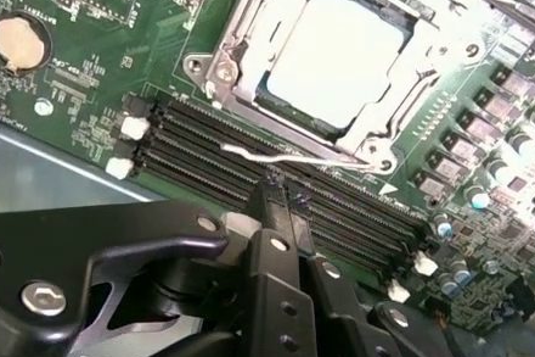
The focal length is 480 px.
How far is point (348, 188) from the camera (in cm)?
22.2
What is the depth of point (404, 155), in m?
0.213
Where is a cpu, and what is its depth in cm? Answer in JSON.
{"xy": [336, 59], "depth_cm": 18.4}
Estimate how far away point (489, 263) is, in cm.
24.3
